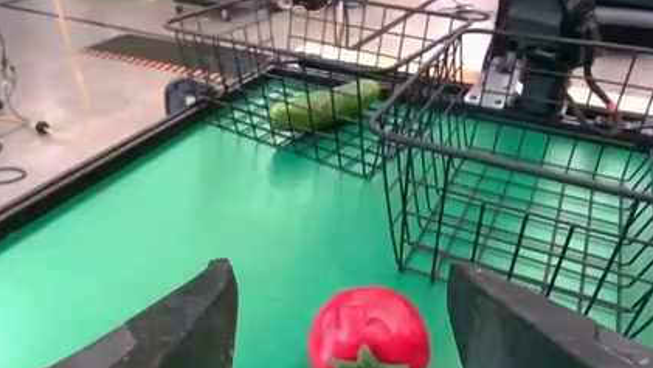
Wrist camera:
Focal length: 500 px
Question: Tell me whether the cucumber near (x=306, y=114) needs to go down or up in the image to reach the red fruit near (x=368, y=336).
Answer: down

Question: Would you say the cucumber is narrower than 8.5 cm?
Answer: yes

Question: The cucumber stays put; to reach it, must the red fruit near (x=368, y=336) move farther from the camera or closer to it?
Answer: farther

